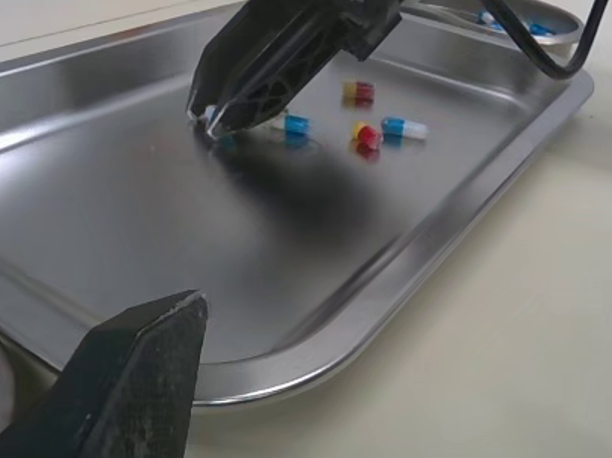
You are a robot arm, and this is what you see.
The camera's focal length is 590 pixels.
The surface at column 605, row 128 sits 31.0cm from the camera.
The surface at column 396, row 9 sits 23.7cm from the camera.
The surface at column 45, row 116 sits 25.8cm from the camera.
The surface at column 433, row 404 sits 15.2cm from the camera.
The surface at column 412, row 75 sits 35.8cm from the camera.
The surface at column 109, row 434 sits 6.4cm from the camera.
